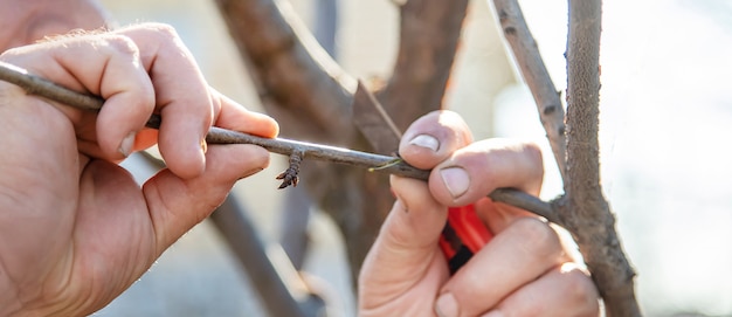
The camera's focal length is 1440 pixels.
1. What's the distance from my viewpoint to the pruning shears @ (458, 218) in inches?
Roughly 27 inches
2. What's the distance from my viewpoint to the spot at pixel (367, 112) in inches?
Roughly 26 inches
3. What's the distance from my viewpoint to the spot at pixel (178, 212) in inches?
Roughly 22 inches
